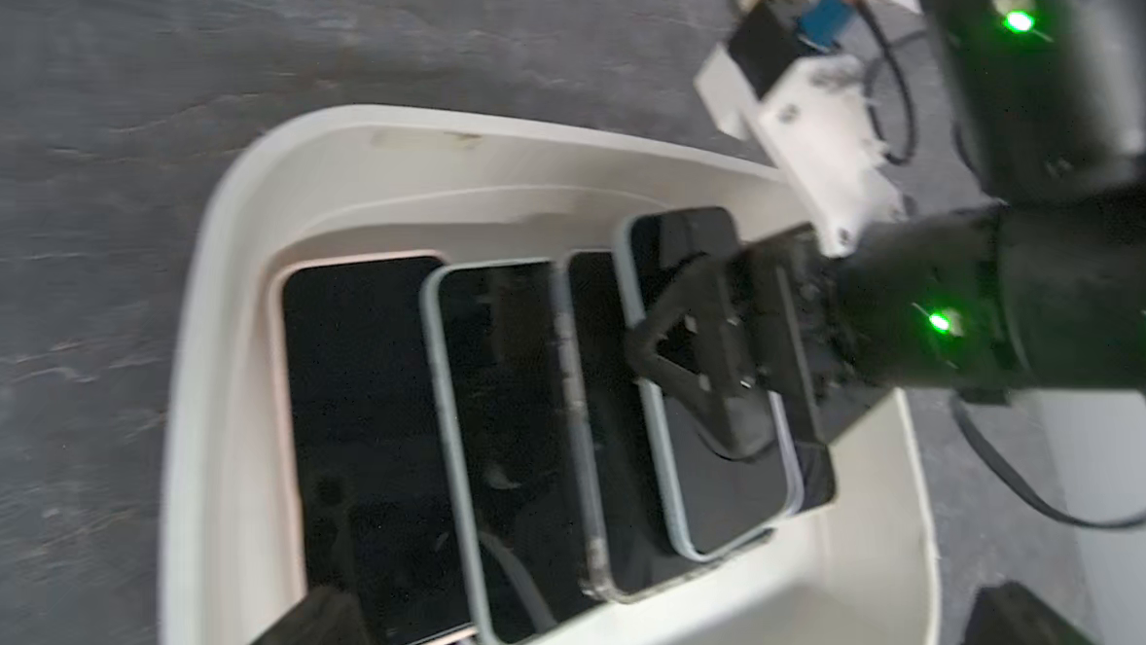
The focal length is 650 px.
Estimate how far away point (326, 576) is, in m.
0.244
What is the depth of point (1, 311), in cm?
23.1
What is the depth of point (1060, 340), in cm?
17.6
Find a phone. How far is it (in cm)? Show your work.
Position in the image: (490, 327)
Opposite edges: (448, 462), (567, 446)
Span in pixels = √((567 − 448)² + (462 − 446)²) = 120 px
True span ≈ 5.1 cm
Depth = focal length × true span ÷ span in pixels = 650 × 5.1 ÷ 120 = 27.6 cm
